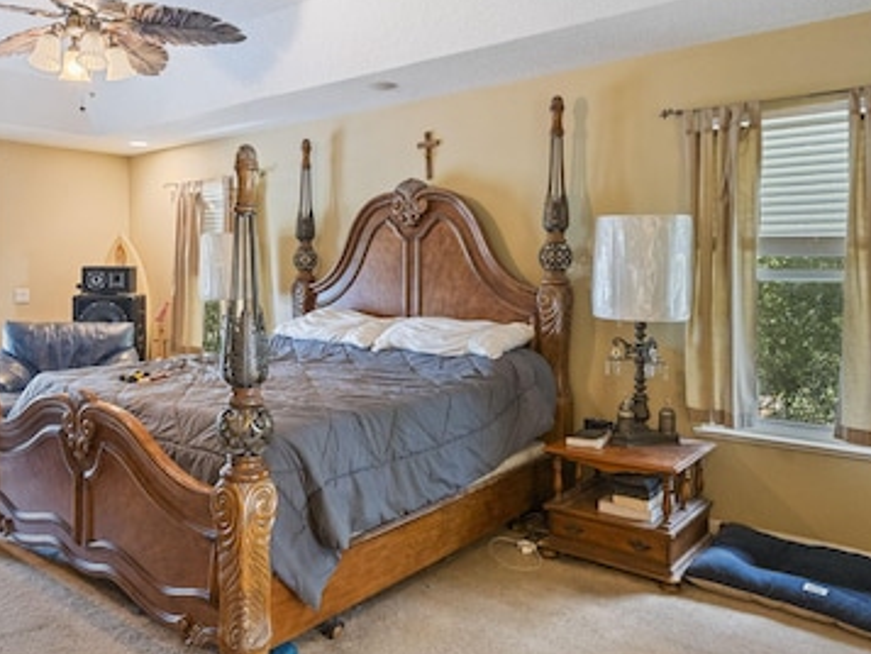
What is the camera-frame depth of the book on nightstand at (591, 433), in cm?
330.9
